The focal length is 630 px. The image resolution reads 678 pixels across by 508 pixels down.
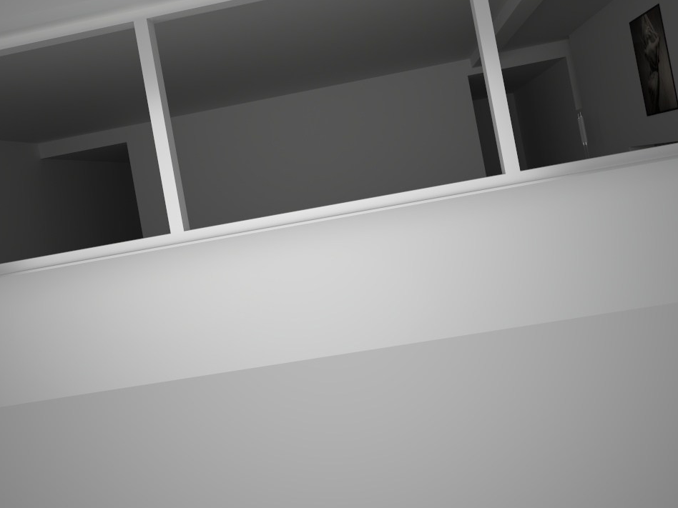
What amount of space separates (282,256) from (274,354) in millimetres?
612

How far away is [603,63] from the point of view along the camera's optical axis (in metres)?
7.36

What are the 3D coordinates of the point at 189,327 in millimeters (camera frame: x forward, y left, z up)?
(4076, 951, -463)

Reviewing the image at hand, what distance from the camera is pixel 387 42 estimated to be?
6.76 meters

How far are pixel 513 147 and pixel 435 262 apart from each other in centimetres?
86

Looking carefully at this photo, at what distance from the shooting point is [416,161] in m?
9.10

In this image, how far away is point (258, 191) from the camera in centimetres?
935

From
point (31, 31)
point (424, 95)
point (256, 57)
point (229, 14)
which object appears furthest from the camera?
point (424, 95)

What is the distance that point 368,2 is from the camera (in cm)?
506

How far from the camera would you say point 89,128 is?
9.02 m

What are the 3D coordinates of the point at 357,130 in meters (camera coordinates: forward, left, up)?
(9.12, -0.27, 1.81)

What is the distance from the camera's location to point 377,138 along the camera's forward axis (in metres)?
9.11

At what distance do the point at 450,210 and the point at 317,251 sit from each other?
33.8 inches

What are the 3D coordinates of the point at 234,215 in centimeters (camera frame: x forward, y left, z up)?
(943, 156, 58)

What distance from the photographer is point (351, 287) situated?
13.0 feet

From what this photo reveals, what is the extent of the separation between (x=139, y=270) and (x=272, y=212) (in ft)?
17.6

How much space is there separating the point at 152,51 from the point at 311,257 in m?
1.56

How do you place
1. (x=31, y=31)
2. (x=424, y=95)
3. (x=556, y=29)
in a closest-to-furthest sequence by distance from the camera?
(x=31, y=31) → (x=556, y=29) → (x=424, y=95)

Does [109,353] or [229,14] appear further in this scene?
[229,14]

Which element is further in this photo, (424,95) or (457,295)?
(424,95)

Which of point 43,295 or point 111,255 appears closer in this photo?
point 111,255

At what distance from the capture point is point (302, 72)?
7.62m

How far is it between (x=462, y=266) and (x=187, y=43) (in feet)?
10.5
